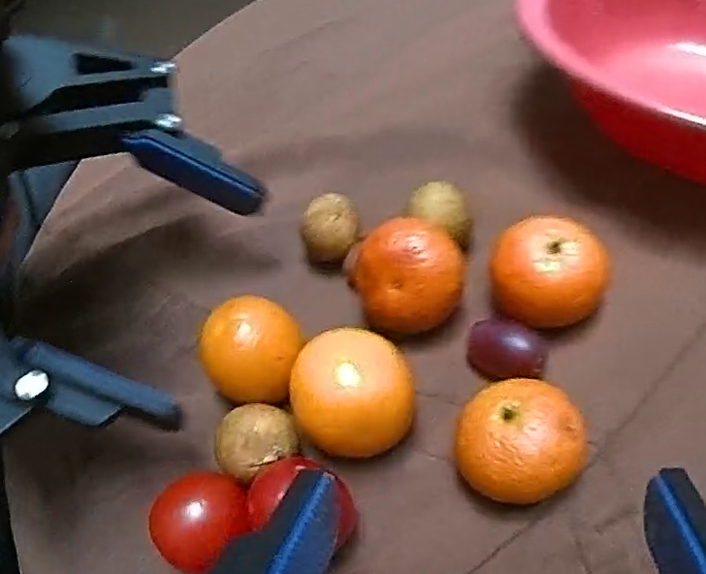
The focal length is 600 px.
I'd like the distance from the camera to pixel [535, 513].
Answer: 16cm.
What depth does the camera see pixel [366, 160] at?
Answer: 28cm.
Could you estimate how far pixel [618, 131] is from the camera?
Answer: 22cm.
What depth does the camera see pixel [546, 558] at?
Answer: 15cm.
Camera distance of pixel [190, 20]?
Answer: 172cm.
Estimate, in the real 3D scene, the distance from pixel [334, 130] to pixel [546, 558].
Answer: 23cm.
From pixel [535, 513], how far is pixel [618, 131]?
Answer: 16cm.
